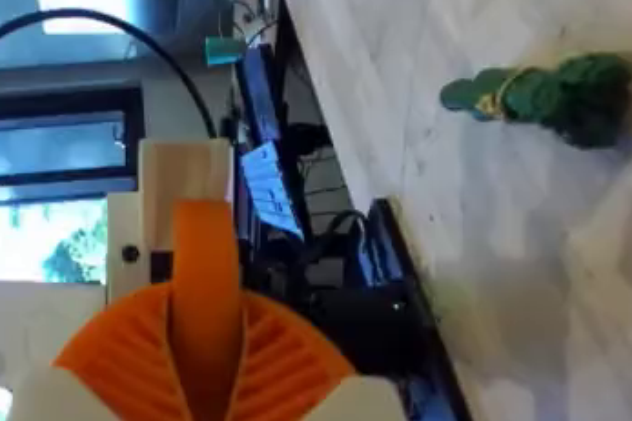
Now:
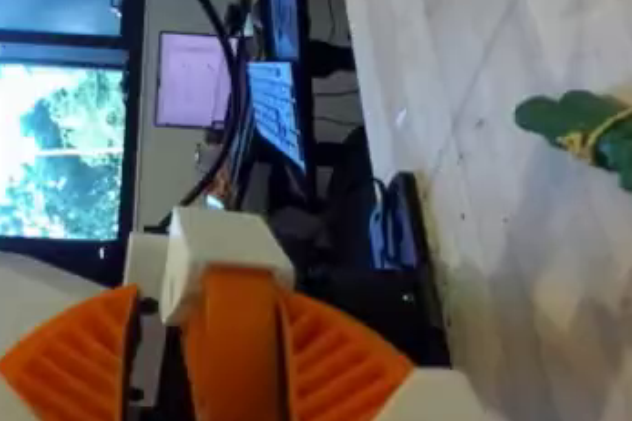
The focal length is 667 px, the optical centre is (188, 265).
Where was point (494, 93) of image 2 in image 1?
[433, 102]
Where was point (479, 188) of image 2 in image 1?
[439, 188]
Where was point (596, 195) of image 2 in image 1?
[524, 155]
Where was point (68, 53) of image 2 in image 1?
[80, 187]
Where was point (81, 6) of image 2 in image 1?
[87, 144]
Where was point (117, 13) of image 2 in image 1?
[121, 145]
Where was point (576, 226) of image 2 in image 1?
[516, 187]
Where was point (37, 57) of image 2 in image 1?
[51, 194]
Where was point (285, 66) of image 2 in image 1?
[269, 145]
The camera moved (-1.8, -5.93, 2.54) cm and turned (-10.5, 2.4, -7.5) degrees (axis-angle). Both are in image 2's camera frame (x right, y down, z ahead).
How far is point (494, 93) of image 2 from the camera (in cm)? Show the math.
In image 1: (433, 102)
Lens distortion: small
Corrected for the turn = (433, 102) rotated by (10.5, -2.4, 7.5) degrees = (443, 3)
Disparity in y = 3 - 93 = -90 px
Pixels from centre = 3 - 265 = -262 px
Depth = (focal length * move down - pixels from centre * move ahead) / disparity = (667 * (-5.93) - (-262) * 2.54) / (-90) = (-3955.31 - (-665.48)) / (-90) = -3289.83 / (-90) = 36.6 cm
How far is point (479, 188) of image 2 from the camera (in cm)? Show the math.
In image 1: (439, 188)
Lens distortion: small
Corrected for the turn = (439, 188) rotated by (10.5, -2.4, 7.5) degrees = (432, 95)
Disparity in y = 95 - 188 = -93 px
Pixels from centre = 95 - 265 = -170 px
Depth = (focal length * move down - pixels from centre * move ahead) / disparity = (667 * (-5.93) - (-170) * 2.54) / (-93) = (-3955.31 - (-431.8)) / (-93) = -3523.51 / (-93) = 37.9 cm
